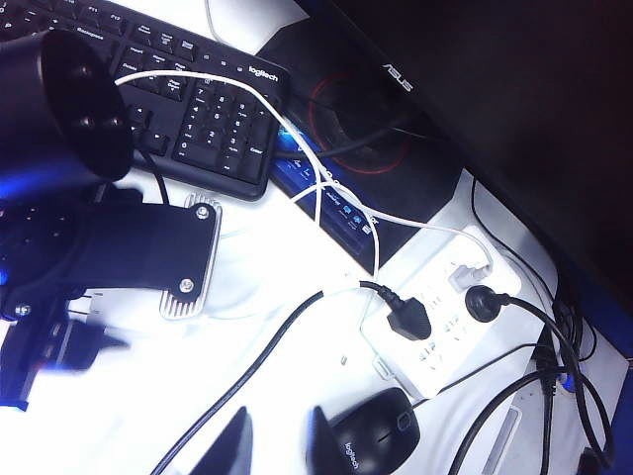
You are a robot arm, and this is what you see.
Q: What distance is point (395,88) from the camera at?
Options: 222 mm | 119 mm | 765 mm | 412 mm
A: 412 mm
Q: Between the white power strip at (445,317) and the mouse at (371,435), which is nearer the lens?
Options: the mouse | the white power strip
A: the mouse
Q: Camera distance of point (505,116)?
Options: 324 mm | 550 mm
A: 324 mm
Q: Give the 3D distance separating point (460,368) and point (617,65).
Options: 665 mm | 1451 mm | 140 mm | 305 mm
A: 305 mm
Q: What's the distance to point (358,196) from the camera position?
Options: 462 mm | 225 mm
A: 462 mm
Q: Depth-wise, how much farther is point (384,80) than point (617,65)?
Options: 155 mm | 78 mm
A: 155 mm
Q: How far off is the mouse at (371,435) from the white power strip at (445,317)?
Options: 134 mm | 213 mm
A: 134 mm
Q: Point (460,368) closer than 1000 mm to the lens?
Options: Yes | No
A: Yes
